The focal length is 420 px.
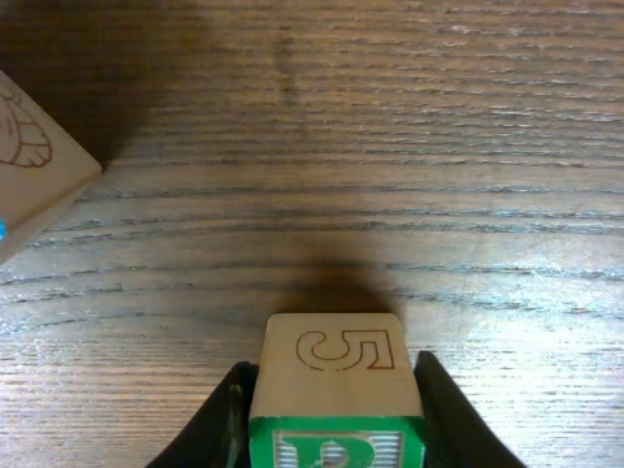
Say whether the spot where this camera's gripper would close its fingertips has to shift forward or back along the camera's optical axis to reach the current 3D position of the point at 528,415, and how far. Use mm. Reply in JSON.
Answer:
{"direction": "forward", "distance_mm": 18}

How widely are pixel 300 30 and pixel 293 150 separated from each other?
0.87 inches

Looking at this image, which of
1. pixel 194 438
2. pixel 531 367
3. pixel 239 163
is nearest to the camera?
pixel 194 438

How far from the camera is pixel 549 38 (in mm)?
79

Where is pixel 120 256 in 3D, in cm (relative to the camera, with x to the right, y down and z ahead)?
(-4.2, 0.5, 9.3)

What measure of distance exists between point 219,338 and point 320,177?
46 millimetres

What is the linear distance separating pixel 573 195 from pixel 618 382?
0.058 metres

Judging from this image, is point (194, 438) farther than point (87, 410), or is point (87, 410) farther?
point (87, 410)

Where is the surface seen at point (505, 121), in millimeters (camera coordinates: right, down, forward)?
(39, -23, 84)

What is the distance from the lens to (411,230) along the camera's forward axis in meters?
0.092

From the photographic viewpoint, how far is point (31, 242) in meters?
0.091

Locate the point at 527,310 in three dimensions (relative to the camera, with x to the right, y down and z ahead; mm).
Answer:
(52, 18, 100)

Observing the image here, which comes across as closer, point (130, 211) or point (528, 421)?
point (130, 211)

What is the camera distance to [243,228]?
0.091 metres

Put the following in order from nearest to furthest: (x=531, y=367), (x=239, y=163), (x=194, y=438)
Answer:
(x=194, y=438) → (x=239, y=163) → (x=531, y=367)

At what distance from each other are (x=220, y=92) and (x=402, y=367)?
6.4 centimetres

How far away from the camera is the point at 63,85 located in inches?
3.15

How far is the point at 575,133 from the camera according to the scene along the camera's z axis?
0.280ft

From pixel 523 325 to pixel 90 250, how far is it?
102 mm

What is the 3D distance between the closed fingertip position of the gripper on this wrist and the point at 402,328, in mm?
24

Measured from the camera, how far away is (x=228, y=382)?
0.082 meters

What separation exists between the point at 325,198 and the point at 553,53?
0.172 ft

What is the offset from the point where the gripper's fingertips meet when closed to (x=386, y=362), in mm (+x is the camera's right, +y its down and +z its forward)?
(13, -8, -11)

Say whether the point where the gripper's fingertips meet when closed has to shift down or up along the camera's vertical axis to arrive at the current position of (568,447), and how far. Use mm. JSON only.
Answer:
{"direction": "down", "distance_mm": 28}

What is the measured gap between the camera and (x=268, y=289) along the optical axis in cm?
9.7

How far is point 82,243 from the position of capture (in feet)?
0.302
